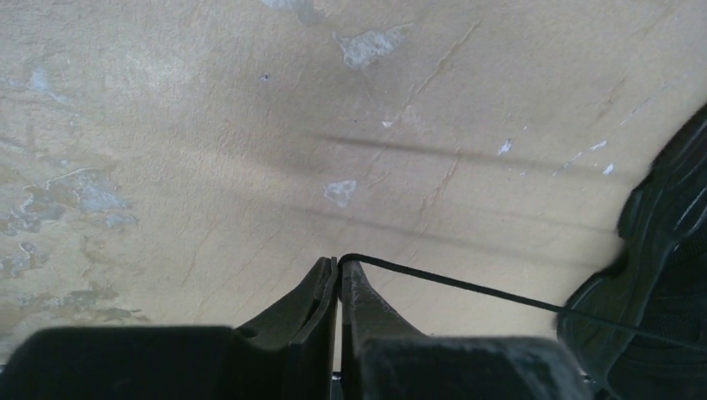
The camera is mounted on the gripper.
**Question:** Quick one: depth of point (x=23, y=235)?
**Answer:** Approx. 6.6 in.

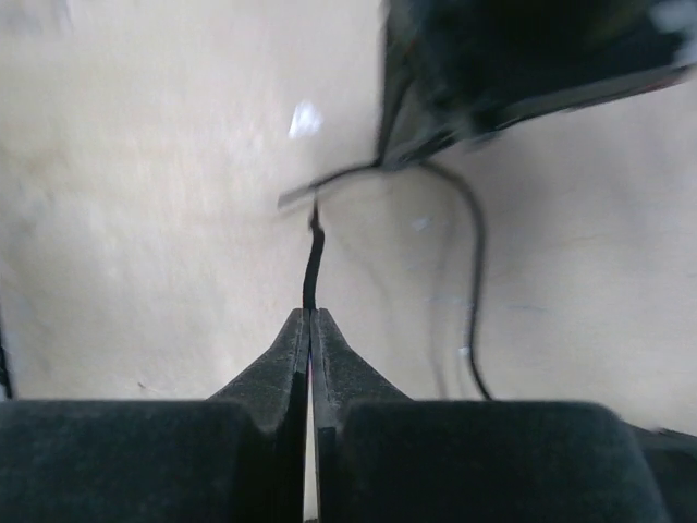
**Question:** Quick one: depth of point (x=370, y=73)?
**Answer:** Approx. 10.6 in.

